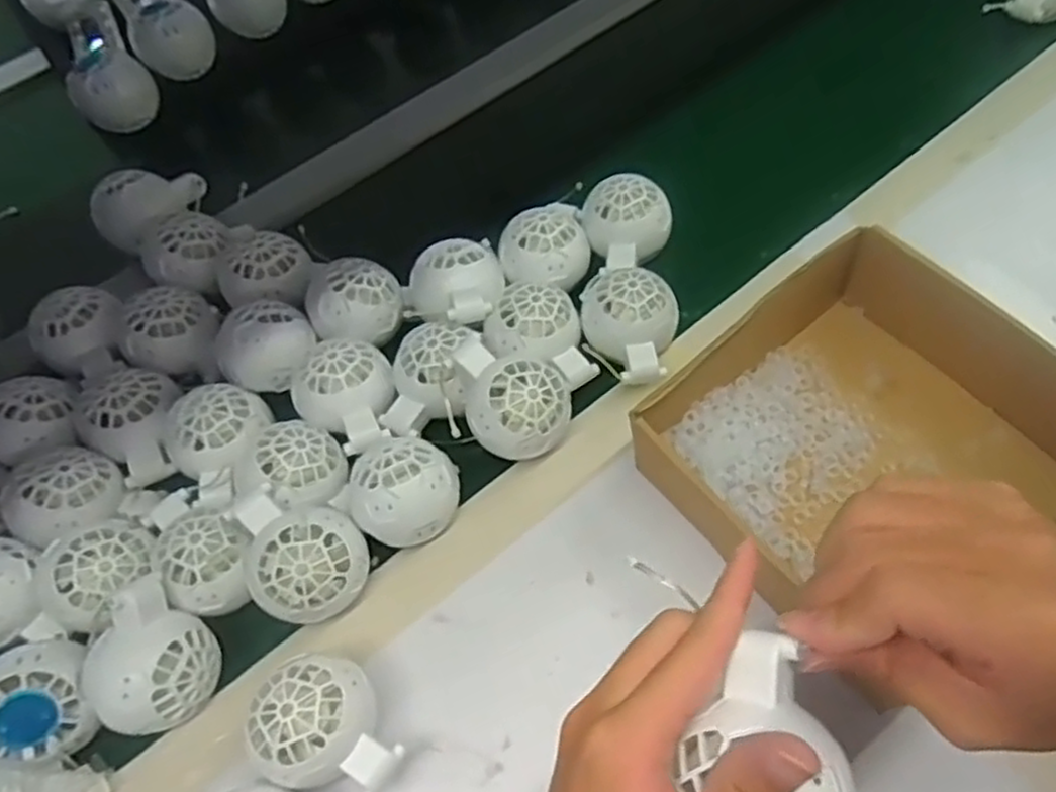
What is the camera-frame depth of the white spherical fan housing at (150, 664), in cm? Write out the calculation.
Edge pixels: (99, 721), (202, 620)
Actual span across the view ≈ 7.9 cm
Span in pixels = √((202 - 99)² + (721 - 620)²) = 144 px
Focal length ≈ 750 px
Distance = focal length × actual span / span in pixels = 750 × 7.9 / 144 = 41.1 cm
